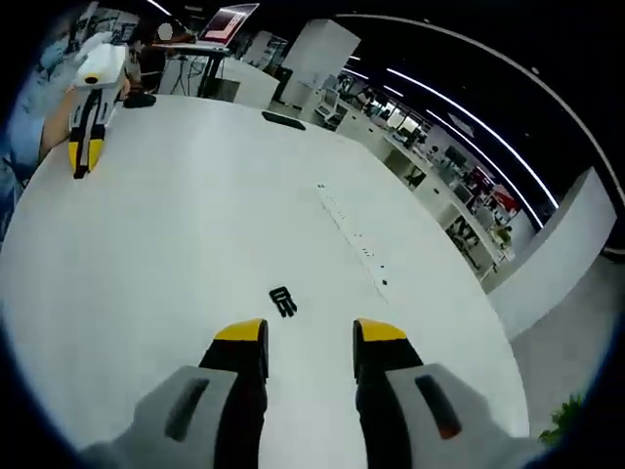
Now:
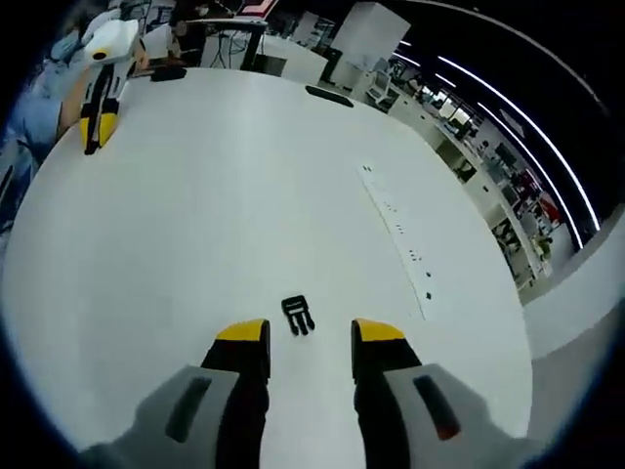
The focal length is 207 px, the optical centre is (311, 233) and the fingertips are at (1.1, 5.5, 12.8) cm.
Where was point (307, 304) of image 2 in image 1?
[288, 293]
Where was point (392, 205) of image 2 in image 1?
[346, 214]
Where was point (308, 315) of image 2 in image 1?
[291, 302]
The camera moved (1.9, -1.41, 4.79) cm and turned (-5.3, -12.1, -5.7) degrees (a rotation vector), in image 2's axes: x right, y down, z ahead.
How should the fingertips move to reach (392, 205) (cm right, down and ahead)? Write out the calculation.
Match in image 1: (346, 214)
Lens distortion: small
With the camera's turn undone = (346, 214) rotated by (5.3, 12.1, 5.7) degrees = (397, 199)
Parallax in y = 199 - 205 = -6 px, too small to triangulate
Estimated depth: about 29.7 cm
Right of the camera: about 12.3 cm
Down from the camera: about -4.2 cm
From the fingertips = (right, down, depth) - fingertips = (12.3, -4.2, 29.7) - (1.1, 5.5, 12.8) = (11.2, -9.7, 16.9) cm
Between the fingers? no
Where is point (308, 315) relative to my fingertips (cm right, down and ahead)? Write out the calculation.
Match in image 1: (291, 302)
Lens distortion: small
With the camera's turn undone = (291, 302) rotated by (5.3, 12.1, 5.7) degrees = (329, 281)
Parallax in y = 281 - 315 = -34 px
Pixels from centre = 281 - 233 = 48 px
Depth = (focal length * move down - pixels from centre * move ahead) / parallax = (207 * (-1.41) - 48 * 4.79) / (-34) = (-291.87 - 229.92) / (-34) = -521.79 / (-34) = 15.3 cm
Right of the camera: about -0.3 cm
Down from the camera: about 6.5 cm
From the fingertips = (right, down, depth) - fingertips = (-0.3, 6.5, 15.3) - (1.1, 5.5, 12.8) = (-1.4, 1.0, 2.5) cm
Between the fingers? no
